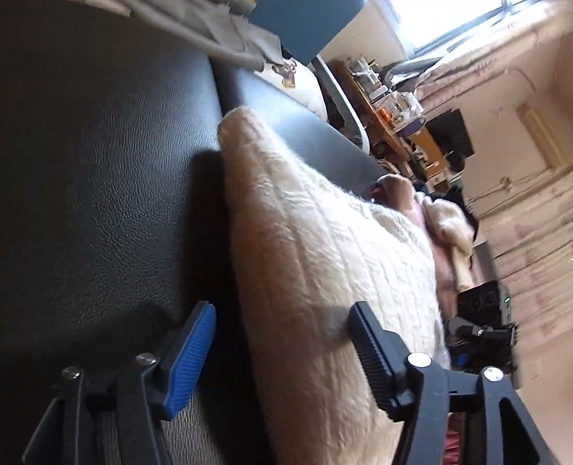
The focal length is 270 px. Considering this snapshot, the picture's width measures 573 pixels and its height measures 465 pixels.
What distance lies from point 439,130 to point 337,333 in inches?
106.11

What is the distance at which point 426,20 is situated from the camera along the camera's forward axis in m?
1.114

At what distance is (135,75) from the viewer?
0.174 metres

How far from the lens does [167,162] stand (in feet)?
0.561

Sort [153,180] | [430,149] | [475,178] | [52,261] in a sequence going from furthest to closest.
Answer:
[475,178] → [430,149] → [153,180] → [52,261]

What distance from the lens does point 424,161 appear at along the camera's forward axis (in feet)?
6.134

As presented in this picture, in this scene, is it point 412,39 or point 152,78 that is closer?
point 152,78

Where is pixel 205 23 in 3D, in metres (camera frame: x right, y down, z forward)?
(-0.174, -0.456, 0.442)

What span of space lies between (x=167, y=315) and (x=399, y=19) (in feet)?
5.640

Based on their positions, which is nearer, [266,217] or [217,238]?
[266,217]

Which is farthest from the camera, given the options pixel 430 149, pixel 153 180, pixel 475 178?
pixel 475 178

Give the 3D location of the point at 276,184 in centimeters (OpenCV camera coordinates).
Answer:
(-0.6, -2.7, 15.0)

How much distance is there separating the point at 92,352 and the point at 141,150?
0.419 ft

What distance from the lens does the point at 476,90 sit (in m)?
1.640

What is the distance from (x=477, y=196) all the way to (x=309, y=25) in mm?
2920

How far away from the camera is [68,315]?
89 millimetres

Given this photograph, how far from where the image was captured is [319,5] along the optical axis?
0.686 m

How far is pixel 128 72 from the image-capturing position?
0.555ft

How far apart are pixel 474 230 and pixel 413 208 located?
18.1 centimetres

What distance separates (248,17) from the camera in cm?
63.1

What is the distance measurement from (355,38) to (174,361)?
1.542m

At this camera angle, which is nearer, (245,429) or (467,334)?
(245,429)

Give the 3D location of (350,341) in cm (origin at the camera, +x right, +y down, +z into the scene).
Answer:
(2.9, 5.0, 11.3)
